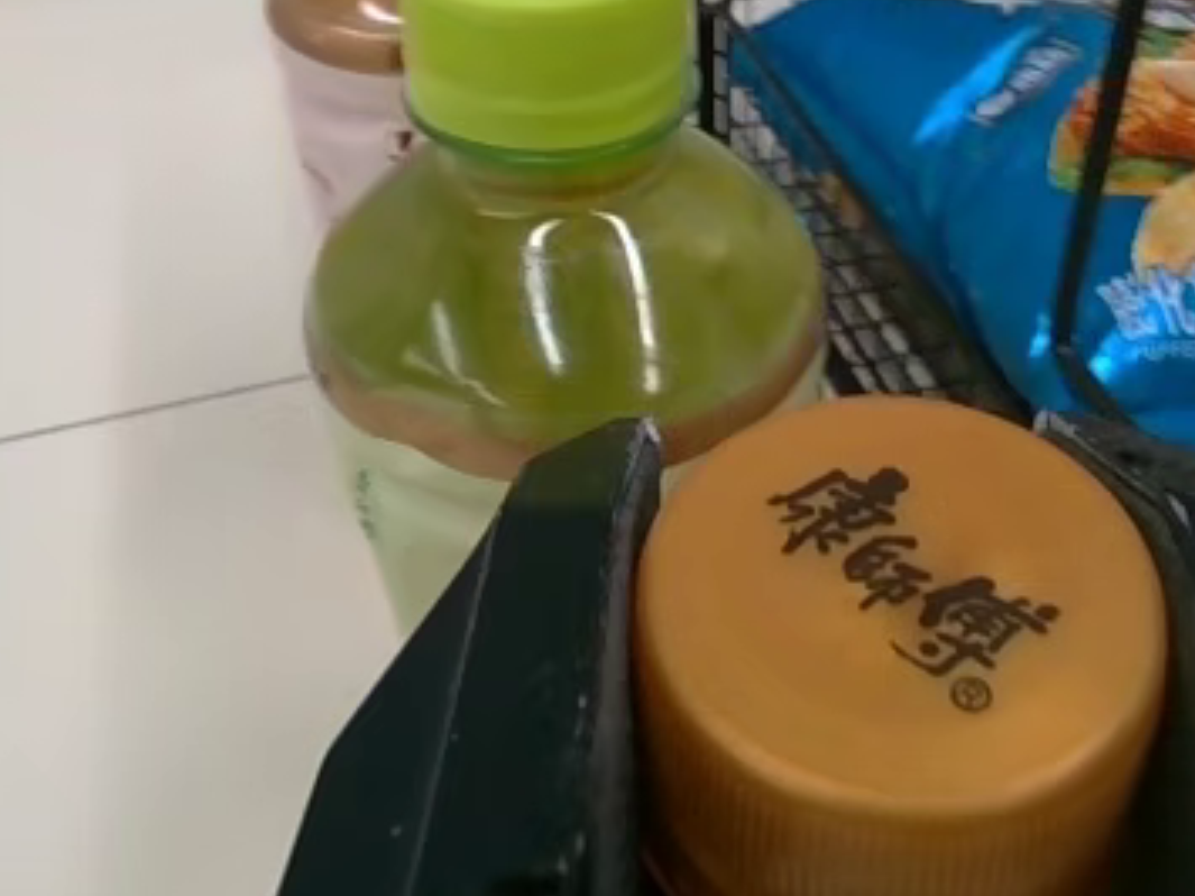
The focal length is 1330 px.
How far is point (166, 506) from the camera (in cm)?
27.8
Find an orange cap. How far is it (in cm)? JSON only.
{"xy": [903, 618], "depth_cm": 7.3}
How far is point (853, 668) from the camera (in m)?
0.070
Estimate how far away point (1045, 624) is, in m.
0.072
